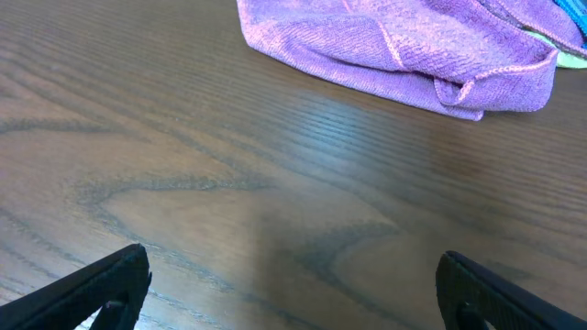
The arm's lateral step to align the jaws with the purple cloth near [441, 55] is 0.095 metres right.
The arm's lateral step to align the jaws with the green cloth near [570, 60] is 0.224 metres right.
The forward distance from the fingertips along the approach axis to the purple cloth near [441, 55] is 0.129 metres.
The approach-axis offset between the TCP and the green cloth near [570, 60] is 0.181 metres.
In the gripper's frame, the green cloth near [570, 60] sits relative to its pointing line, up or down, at 0.048 metres up.
